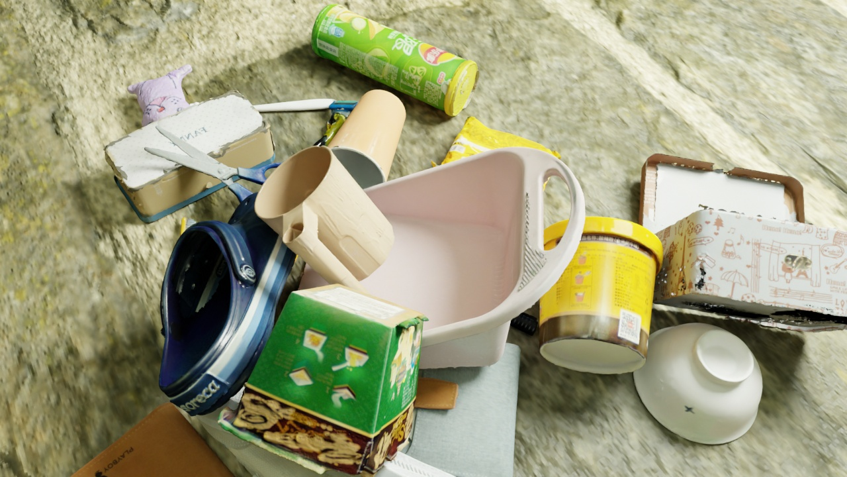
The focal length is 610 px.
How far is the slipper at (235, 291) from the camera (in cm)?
52.2
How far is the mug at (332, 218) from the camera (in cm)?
53.4
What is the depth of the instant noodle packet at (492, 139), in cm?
70.1
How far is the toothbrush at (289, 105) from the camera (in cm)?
75.7
